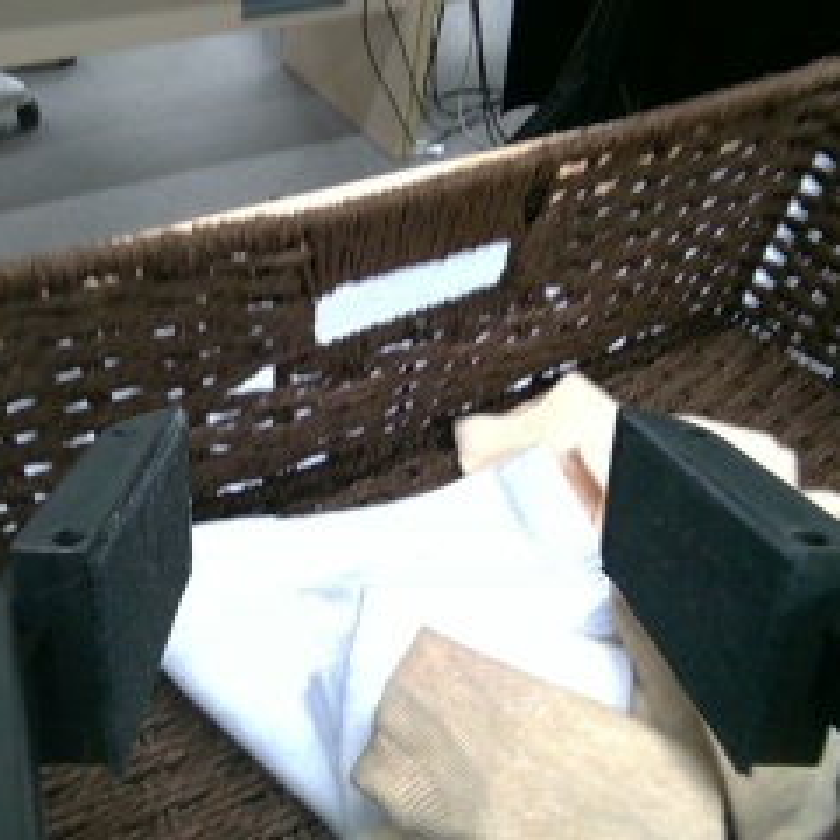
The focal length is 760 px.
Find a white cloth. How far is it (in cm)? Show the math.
Pixel: (470, 561)
Edge pixels: (196, 700), (607, 598)
Size in the image = √((607 − 196)² + (700 − 598)²) = 423 px
Real size ≈ 12.5 cm
Distance = focal length × real size / size in the image = 760 × 12.5 / 423 = 22.5 cm
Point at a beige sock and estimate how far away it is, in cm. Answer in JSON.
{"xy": [502, 757], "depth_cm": 17.2}
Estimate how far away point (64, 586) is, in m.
0.07
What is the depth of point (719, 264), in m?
0.32
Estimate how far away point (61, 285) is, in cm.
18.4
